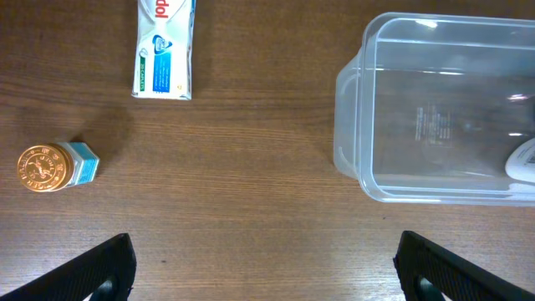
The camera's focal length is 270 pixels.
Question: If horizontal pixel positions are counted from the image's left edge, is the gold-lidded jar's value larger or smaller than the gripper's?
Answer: smaller

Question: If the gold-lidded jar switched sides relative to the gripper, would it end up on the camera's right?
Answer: yes

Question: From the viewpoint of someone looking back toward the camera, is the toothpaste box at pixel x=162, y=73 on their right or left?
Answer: right

